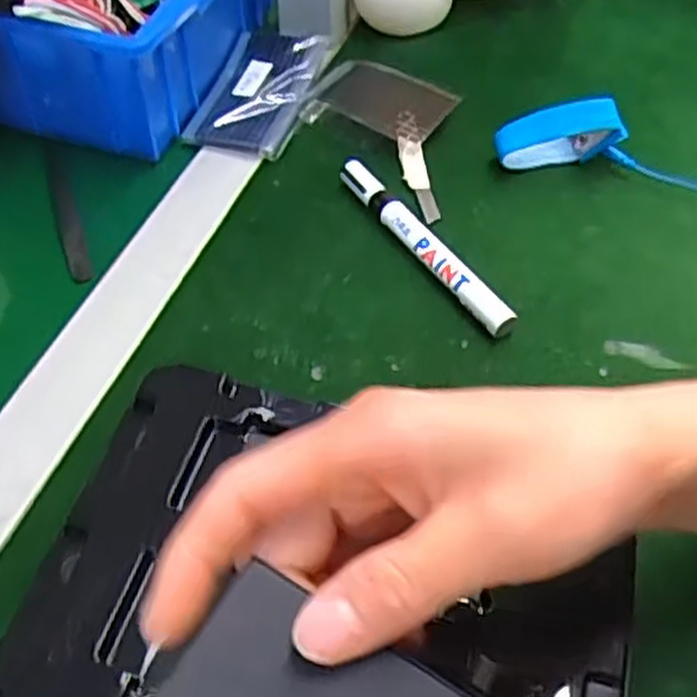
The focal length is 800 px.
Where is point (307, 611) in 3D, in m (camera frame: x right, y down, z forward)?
(-0.010, 0.067, 0.204)

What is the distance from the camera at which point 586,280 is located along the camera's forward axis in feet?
1.453

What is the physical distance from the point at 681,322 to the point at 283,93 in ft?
0.909

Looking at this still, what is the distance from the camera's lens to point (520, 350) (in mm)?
404

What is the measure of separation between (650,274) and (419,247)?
13.0cm

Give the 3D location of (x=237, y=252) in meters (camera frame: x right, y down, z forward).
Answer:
(-0.061, -0.053, 0.445)

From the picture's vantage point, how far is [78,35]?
1.384ft

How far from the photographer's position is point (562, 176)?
486mm

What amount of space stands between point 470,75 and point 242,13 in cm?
15.9

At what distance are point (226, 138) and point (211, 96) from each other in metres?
0.041

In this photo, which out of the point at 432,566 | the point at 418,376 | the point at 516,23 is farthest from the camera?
the point at 516,23

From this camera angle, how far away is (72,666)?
0.288 metres

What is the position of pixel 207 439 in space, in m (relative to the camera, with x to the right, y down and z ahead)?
(-0.060, 0.038, 0.340)

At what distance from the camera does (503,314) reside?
1.298ft

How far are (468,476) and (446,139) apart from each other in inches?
12.86

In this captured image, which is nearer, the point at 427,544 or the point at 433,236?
the point at 427,544

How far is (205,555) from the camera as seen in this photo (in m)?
0.211

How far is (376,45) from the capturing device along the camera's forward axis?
0.558 m

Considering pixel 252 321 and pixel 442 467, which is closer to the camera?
pixel 442 467

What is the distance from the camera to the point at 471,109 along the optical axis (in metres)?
0.511

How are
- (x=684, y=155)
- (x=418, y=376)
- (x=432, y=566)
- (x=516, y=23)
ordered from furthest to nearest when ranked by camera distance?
(x=516, y=23)
(x=684, y=155)
(x=418, y=376)
(x=432, y=566)

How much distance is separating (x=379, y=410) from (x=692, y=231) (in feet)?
1.042

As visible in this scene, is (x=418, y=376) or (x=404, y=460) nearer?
(x=404, y=460)
